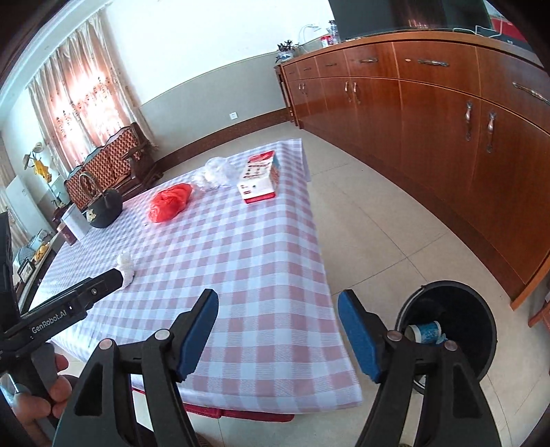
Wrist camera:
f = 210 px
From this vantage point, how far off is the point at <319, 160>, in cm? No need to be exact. 140 centimetres
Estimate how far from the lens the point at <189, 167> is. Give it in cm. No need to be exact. 220 centimetres
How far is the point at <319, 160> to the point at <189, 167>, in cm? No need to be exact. 155 centimetres
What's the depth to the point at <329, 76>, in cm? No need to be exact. 103 centimetres
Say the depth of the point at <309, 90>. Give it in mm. 1404 millimetres
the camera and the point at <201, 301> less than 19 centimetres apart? Yes
